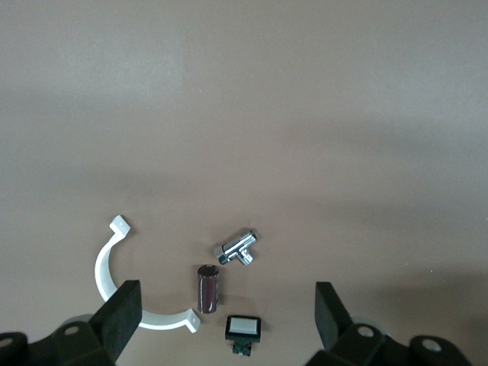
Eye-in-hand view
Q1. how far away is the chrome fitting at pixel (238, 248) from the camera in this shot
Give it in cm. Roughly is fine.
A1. I'd say 39 centimeters.

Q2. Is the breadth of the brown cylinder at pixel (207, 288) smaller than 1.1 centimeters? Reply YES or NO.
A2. NO

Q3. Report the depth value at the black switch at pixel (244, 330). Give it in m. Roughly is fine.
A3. About 0.42 meters.

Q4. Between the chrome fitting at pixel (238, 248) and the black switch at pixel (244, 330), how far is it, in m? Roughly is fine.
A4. approx 0.12 meters

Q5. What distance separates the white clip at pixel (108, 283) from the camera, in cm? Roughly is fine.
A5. Roughly 43 centimeters from the viewpoint.

